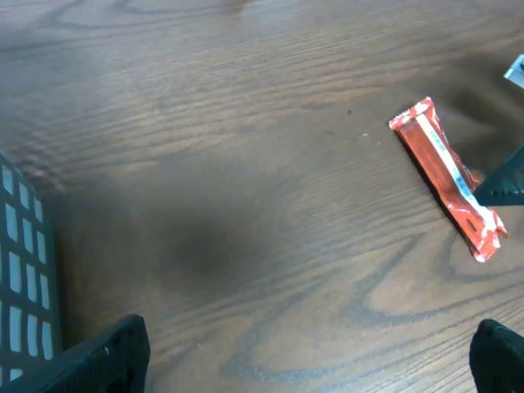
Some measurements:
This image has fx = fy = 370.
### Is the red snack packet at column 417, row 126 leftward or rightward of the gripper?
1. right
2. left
1. right

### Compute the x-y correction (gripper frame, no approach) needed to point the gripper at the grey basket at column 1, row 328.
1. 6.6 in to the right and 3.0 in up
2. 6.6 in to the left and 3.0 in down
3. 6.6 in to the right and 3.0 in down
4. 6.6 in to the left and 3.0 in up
2. 6.6 in to the left and 3.0 in down

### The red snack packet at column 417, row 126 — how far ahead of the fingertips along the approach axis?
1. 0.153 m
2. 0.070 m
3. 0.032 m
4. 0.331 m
4. 0.331 m

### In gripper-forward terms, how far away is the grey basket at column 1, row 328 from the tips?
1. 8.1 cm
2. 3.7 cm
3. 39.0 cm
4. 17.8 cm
1. 8.1 cm

